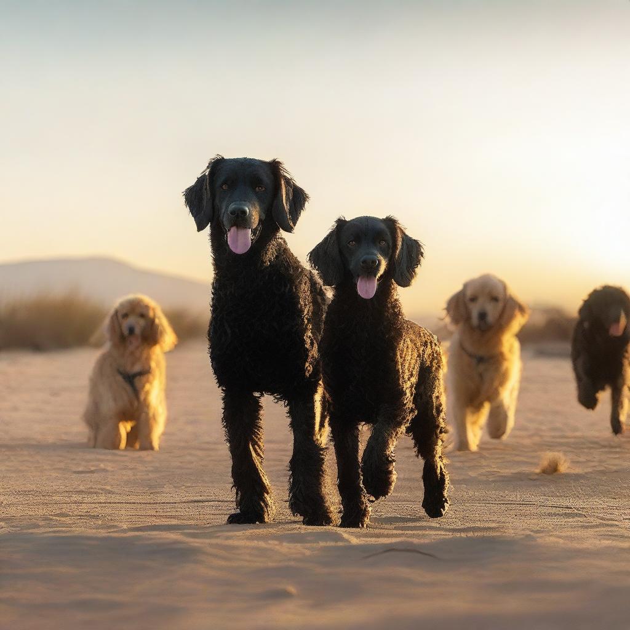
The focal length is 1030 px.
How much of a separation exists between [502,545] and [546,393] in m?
19.1

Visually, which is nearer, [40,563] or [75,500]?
[40,563]

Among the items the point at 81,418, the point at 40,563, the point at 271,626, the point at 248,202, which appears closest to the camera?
the point at 271,626

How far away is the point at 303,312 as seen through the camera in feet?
19.5

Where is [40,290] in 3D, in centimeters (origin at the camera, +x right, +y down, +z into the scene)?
(-813, -72, 3067)

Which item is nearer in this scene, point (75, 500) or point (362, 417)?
point (362, 417)

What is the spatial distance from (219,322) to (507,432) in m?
7.26

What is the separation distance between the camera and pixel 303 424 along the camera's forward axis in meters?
5.91

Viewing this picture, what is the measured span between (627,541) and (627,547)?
0.86ft

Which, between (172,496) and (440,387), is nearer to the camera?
(440,387)

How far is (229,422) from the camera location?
613 centimetres

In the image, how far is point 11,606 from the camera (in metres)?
3.76

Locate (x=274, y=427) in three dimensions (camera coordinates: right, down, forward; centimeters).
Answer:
(-62, 173, 1595)

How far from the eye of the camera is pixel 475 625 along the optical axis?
345 cm

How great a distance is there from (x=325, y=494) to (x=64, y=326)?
2566 centimetres

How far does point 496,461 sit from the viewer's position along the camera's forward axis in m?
10.8

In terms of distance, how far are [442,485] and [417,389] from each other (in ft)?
2.36

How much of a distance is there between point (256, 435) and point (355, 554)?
1.85 metres

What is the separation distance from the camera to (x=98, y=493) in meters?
8.43

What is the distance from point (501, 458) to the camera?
11.1m

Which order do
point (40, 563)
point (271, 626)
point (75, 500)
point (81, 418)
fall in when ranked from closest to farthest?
point (271, 626), point (40, 563), point (75, 500), point (81, 418)

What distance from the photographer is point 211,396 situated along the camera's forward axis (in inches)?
898

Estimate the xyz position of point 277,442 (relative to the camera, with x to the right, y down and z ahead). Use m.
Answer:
(-0.50, 1.67, 13.56)
